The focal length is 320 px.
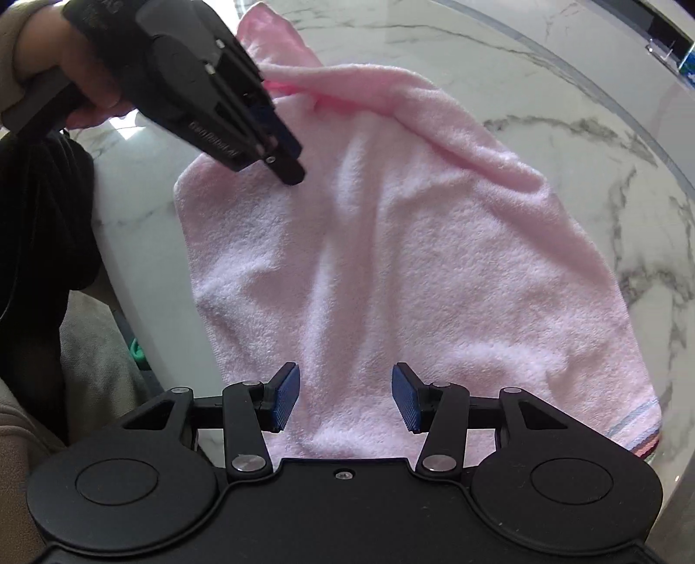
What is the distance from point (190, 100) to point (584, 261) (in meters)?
0.27

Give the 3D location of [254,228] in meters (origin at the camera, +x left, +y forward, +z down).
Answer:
(0.063, 0.221, -0.046)

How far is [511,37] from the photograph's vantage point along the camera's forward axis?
307 mm

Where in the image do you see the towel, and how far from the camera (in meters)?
[413, 269], 0.209 meters

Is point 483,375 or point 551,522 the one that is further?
point 483,375

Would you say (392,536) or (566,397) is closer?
(392,536)

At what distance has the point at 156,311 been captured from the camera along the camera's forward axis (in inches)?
8.97

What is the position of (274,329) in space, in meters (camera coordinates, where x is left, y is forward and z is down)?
(0.044, 0.200, 0.023)

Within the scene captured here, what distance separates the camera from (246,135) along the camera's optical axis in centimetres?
14.3

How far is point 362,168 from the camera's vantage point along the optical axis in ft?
0.74

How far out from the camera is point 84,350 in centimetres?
33.9

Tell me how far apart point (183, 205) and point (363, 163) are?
5.58 inches

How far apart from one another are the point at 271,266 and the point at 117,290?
157mm

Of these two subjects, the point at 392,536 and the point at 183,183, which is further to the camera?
the point at 183,183

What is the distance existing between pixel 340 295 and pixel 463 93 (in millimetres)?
249

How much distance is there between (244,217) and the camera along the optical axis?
22.4 centimetres

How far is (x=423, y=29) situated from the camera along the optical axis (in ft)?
1.02

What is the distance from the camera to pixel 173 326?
8.79 inches
